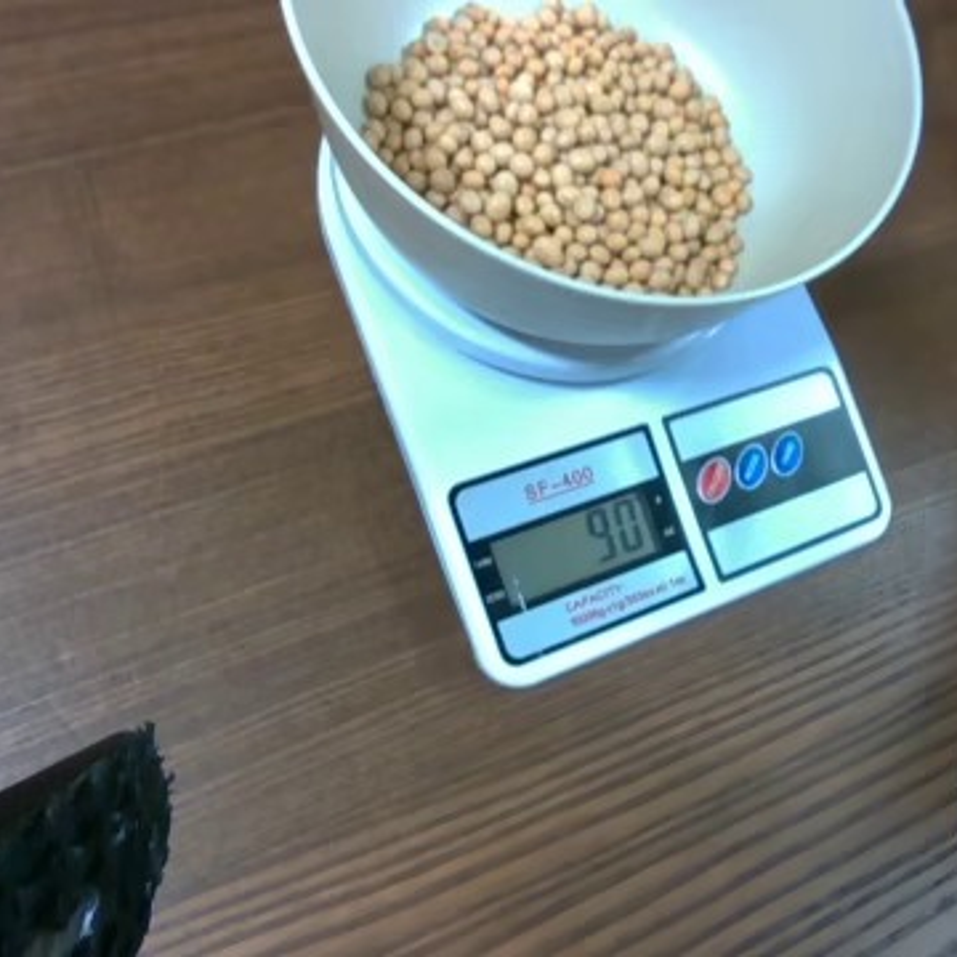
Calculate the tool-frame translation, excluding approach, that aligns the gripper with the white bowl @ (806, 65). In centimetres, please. 6.8 right, 7.1 up
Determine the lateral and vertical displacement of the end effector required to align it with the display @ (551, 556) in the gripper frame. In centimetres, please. 1.0 left, 6.0 down
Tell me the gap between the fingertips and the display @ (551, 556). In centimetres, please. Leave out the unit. 16.0
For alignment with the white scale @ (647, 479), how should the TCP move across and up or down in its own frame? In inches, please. 0.8 right, 1.8 down
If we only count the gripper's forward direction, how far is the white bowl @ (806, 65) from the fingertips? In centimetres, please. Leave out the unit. 22.1
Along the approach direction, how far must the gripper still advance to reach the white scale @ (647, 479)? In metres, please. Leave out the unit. 0.170
